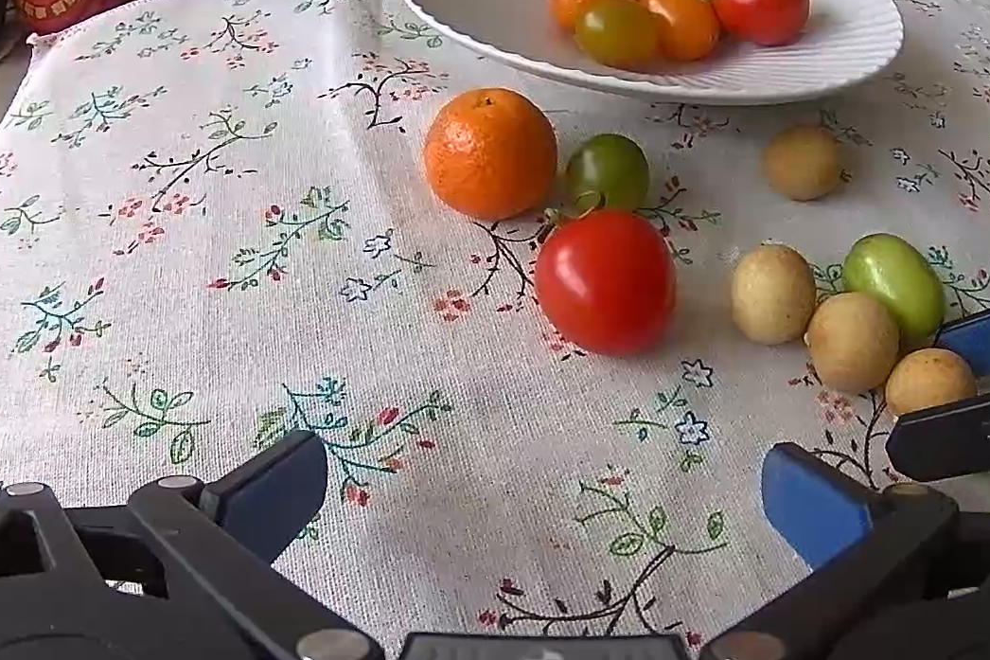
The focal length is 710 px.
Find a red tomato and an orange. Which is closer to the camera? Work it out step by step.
Red tomato: at (603, 276), depth: about 17.0 cm
Orange: at (487, 151), depth: about 19.9 cm
Compare the depths: 17.0 < 19.9
Closer to the camera: red tomato
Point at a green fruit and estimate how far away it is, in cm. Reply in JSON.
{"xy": [882, 267], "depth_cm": 18.3}
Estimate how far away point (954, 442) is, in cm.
13.6
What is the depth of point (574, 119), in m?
0.256
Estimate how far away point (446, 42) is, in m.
0.301
